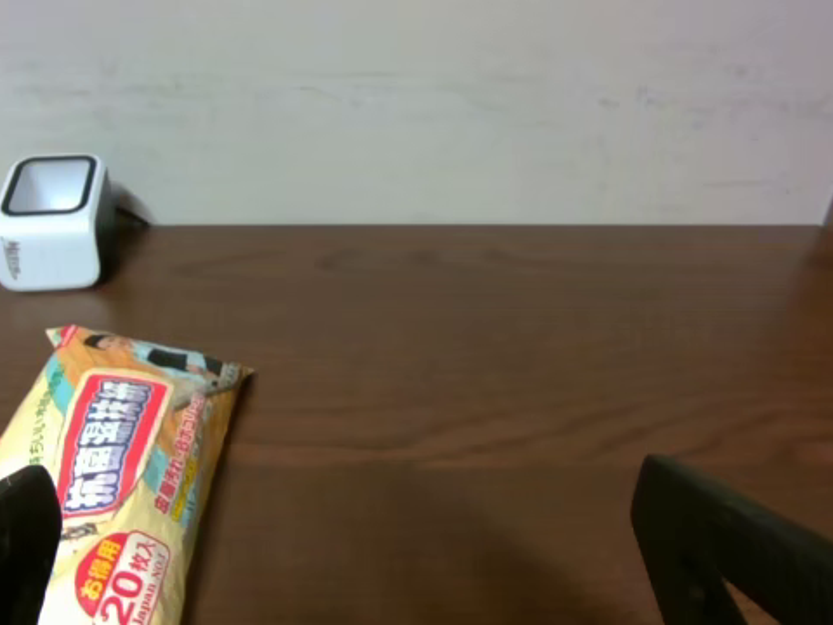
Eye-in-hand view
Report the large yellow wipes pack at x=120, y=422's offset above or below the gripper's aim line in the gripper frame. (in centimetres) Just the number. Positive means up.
-9.3
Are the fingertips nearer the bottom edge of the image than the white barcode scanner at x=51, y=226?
yes
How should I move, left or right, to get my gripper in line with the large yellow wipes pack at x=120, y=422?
left
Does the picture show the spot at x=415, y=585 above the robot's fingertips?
no
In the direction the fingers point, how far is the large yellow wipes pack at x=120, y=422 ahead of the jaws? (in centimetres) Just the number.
15.4
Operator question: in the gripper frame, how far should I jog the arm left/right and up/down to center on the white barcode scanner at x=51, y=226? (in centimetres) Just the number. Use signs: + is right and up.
-23.8, -5.8
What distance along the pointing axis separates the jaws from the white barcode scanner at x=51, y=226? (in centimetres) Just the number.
37.6
